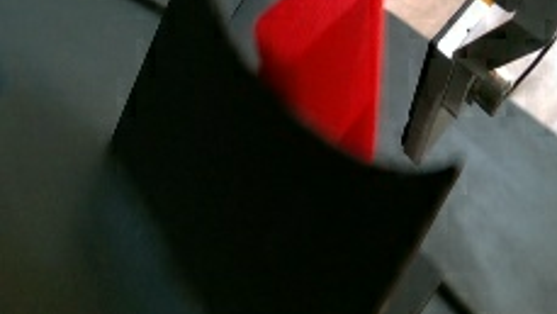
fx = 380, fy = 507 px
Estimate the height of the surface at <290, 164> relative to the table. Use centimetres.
Approx. 4.7 cm.
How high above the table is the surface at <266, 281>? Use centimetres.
Approx. 2.1 cm.
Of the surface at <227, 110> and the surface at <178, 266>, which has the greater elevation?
The surface at <227, 110>.
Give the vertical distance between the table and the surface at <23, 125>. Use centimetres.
Approx. 0.0 cm.
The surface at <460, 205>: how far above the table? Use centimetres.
Approx. 4.9 cm.
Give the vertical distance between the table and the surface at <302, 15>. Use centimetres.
Approx. 7.7 cm.
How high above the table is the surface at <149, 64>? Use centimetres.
Approx. 3.0 cm.
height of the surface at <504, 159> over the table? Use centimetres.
Approx. 9.7 cm.
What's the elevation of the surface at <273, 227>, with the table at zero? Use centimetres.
Approx. 3.2 cm.
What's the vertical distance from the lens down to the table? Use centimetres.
Approx. 7.6 cm.
